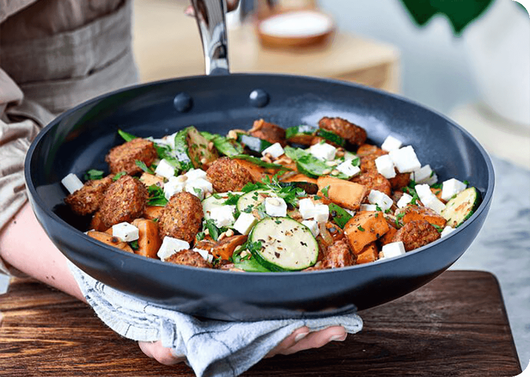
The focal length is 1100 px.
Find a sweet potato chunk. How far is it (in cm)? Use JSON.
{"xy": [421, 215], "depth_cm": 63.8}
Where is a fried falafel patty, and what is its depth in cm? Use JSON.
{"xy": [123, 201], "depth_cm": 64.2}
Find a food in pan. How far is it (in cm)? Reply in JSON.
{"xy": [269, 198], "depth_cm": 63.0}
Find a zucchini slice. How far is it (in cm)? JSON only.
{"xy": [284, 244], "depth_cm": 59.1}
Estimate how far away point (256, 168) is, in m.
0.694
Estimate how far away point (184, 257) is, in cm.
58.4
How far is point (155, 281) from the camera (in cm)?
55.4
